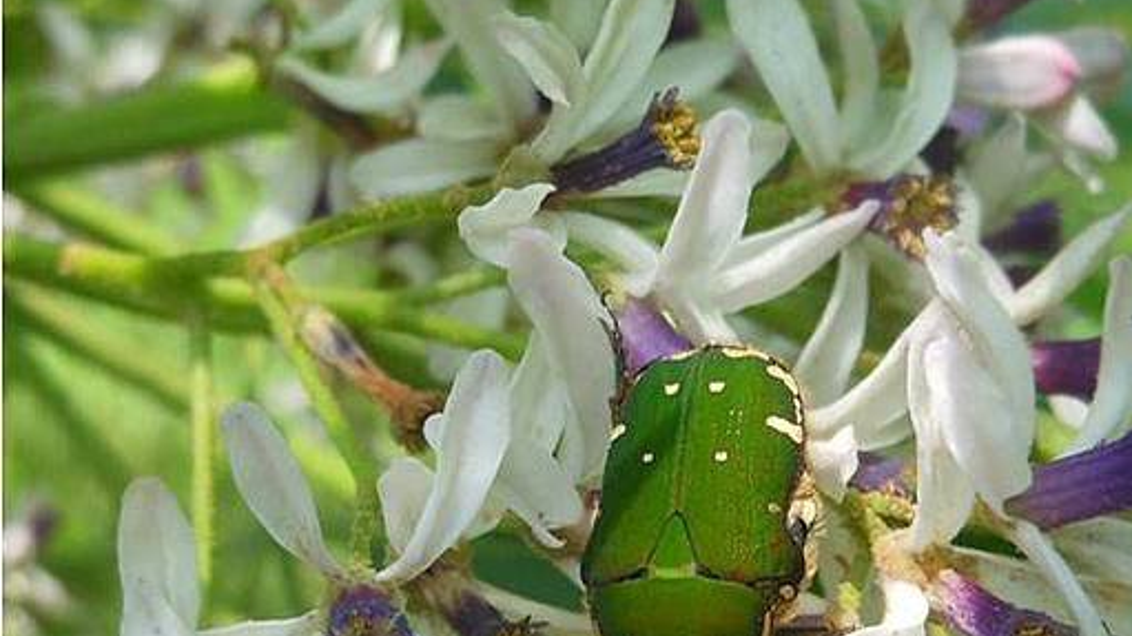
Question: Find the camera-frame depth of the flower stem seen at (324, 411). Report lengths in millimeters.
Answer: Its depth is about 138 mm.

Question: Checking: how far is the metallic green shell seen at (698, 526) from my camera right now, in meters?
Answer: 0.131 m.

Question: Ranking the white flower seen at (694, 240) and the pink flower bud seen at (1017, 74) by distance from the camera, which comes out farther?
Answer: The pink flower bud is more distant.

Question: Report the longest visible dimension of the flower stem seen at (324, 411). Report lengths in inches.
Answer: 0.5 in, roughly.

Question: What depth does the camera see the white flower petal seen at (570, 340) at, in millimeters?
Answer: The white flower petal seen at (570, 340) sits about 133 mm away.

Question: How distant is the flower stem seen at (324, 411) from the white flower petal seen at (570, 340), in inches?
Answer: approx 0.5 in

